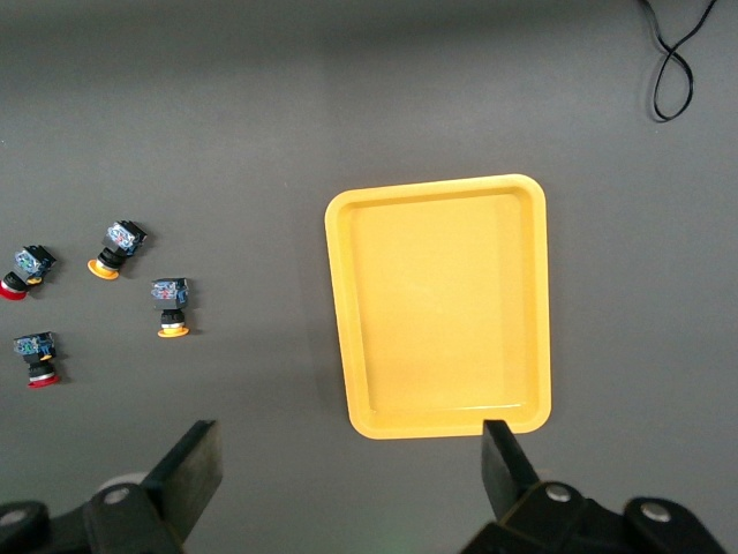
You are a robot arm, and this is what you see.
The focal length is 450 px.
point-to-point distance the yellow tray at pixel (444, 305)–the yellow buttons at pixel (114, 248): 447 mm
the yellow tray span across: 264 mm
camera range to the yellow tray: 587 mm
